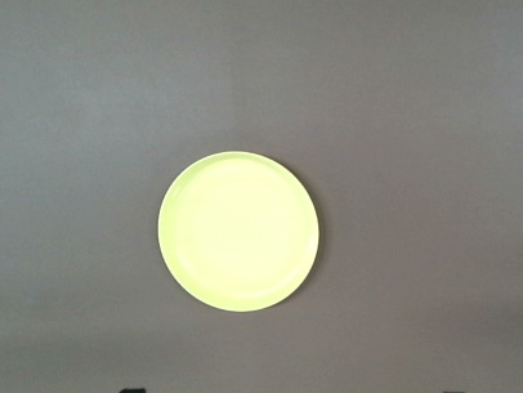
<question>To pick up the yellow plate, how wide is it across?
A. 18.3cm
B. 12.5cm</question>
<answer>A. 18.3cm</answer>
